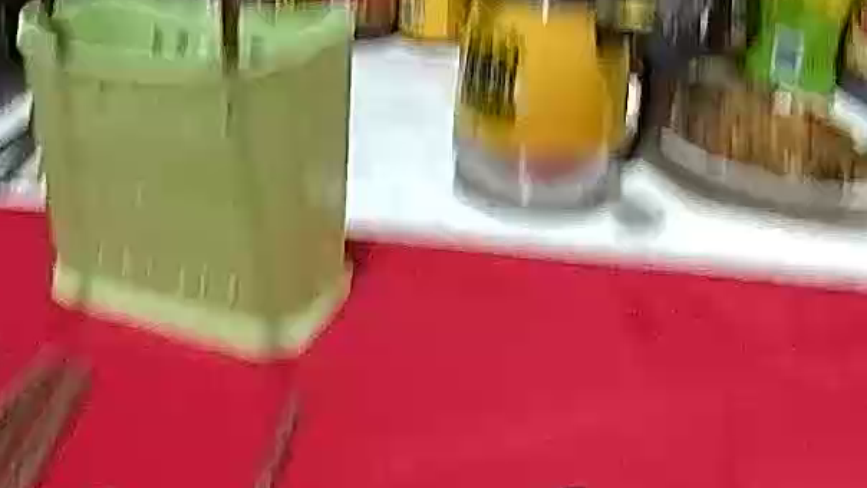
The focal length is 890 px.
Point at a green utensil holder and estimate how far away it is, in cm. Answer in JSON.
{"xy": [197, 183], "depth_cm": 36.5}
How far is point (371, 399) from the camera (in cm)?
36.8
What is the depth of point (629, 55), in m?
0.47
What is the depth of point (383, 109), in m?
0.66
